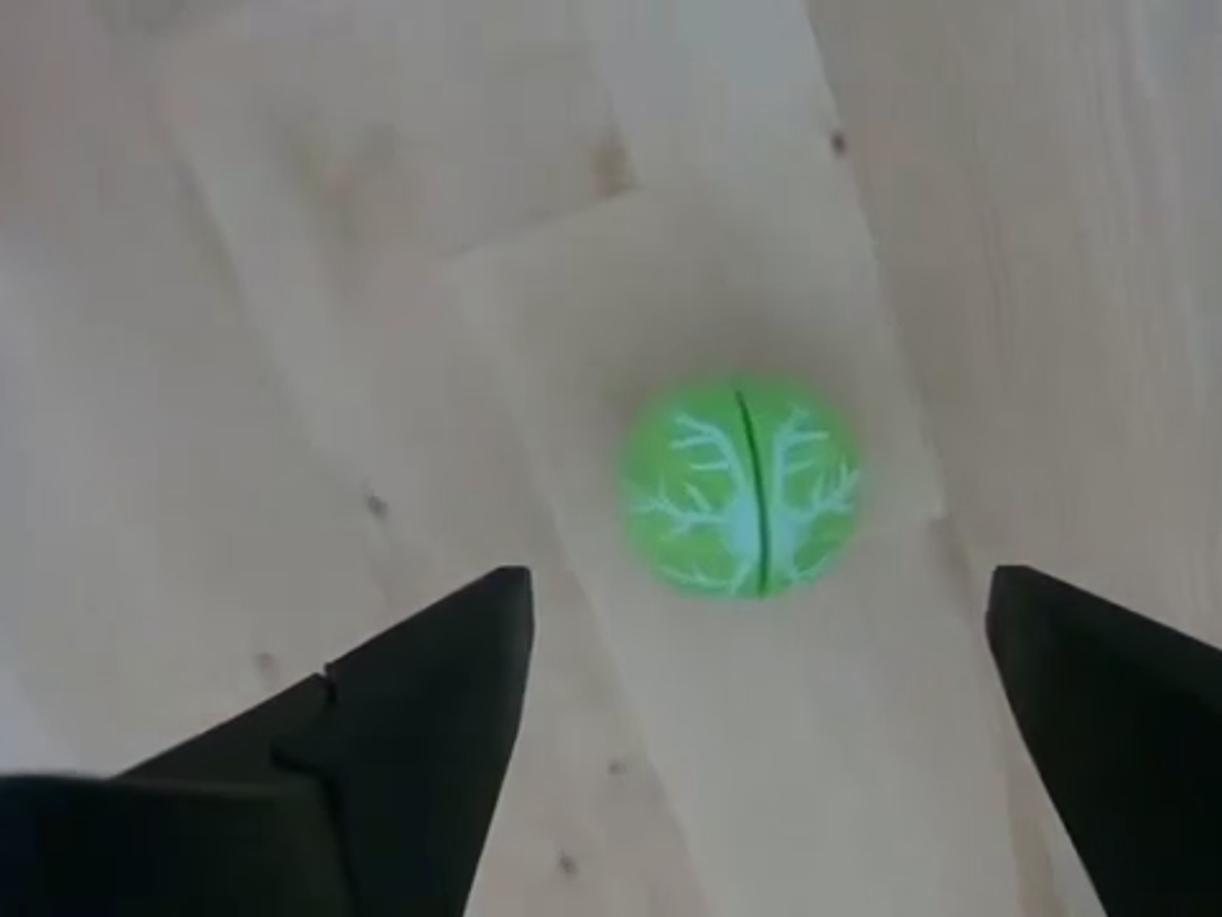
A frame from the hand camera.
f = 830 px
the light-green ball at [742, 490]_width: 5cm
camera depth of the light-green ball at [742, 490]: 16cm
